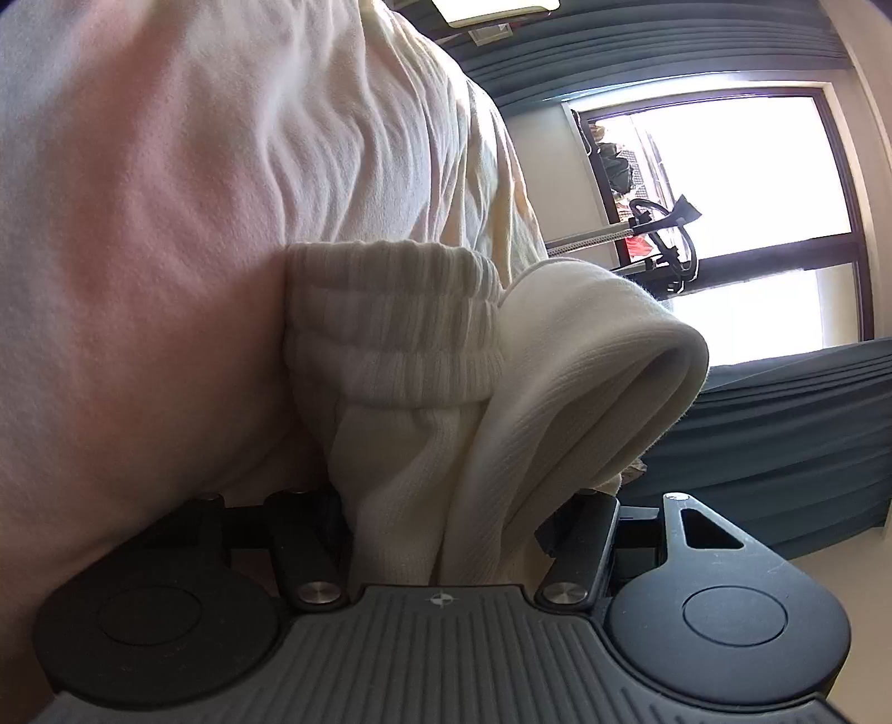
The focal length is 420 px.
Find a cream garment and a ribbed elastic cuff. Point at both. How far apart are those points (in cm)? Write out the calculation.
Cream garment: pixel (460, 405), depth ≈ 8.4 cm
Ribbed elastic cuff: pixel (394, 323), depth ≈ 8.1 cm
Gap in the image plane ≈ 2.1 cm
Depth gap = 8.4 - 8.1 = 0.3 cm
Distance = √(gap in the image plane² + depth gap²) = √(2.1² + 0.3²) = 2.1 cm
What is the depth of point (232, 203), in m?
0.082
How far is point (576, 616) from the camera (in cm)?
5.4
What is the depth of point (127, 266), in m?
0.060
